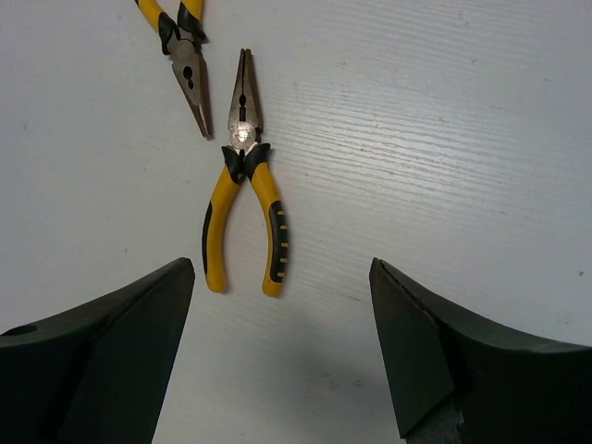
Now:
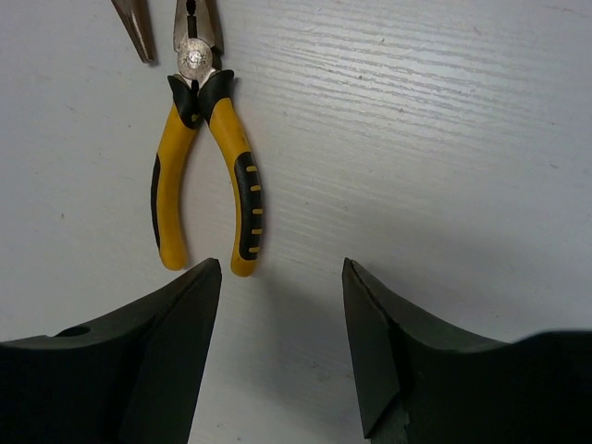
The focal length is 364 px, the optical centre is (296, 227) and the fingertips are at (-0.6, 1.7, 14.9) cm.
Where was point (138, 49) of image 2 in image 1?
[201, 128]
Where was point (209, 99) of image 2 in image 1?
[252, 163]
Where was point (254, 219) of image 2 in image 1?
[282, 250]
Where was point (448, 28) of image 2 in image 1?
[422, 118]
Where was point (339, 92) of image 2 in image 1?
[346, 159]
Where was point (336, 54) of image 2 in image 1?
[344, 133]
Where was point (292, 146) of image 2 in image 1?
[311, 198]
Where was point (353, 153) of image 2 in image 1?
[357, 203]
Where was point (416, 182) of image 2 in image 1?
[404, 224]
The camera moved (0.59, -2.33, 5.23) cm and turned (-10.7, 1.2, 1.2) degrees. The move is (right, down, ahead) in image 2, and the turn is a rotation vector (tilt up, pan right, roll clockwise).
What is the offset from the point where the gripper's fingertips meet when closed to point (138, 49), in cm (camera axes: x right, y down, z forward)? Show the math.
In image 1: (201, 128)
Lens distortion: small
With the camera's turn undone = (201, 128) rotated by (10.7, -1.2, -1.2) degrees = (183, 52)
Parallax in x = 183 - 138 = 45 px
Pixels from centre = 183 - 296 = -113 px
Depth = (focal length · move right - pixels from centre · move ahead) / parallax = (364 · 0.59 - (-113) · 5.23) / 45 = (214.76 - (-590.99)) / 45 = 805.75 / 45 = 17.9 cm
Right of the camera ≈ -7.9 cm
Down from the camera ≈ -8.9 cm
Offset = (right, down, depth) - fingertips = (-7.9, -8.9, 17.9) - (-0.6, 1.7, 14.9) = (-7.3, -10.6, 3.0) cm
Would closing now pinch that exact spot? no
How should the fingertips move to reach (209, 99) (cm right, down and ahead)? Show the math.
In image 1: (252, 163)
Lens distortion: small
With the camera's turn undone = (252, 163) rotated by (10.7, -1.2, -1.2) degrees = (240, 90)
Parallax in x = 240 - 209 = 31 px
Pixels from centre = 240 - 296 = -56 px
Depth = (focal length · move right - pixels from centre · move ahead) / parallax = (364 · 0.59 - (-56) · 5.23) / 31 = (214.76 - (-292.88)) / 31 = 507.64 / 31 = 16.4 cm
Right of the camera = (x - centre x) · depth / focal length = (209 - 296) · 16.4 / 364 = -3.9 cm
Down from the camera = (y - centre y) · depth / focal length = (99 - 227) · 16.4 / 364 = -5.8 cm
Offset = (right, down, depth) - fingertips = (-3.9, -5.8, 16.4) - (-0.6, 1.7, 14.9) = (-3.3, -7.5, 1.5) cm
Would closing now pinch that exact spot? no
